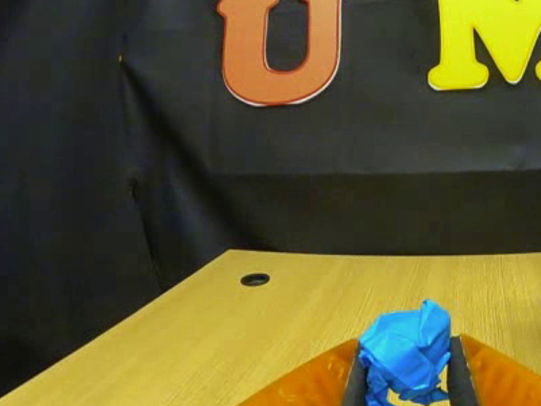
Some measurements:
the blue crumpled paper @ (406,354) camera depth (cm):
13
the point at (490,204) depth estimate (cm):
67
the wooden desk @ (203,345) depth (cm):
53
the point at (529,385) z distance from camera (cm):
10
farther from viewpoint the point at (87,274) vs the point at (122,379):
point at (87,274)
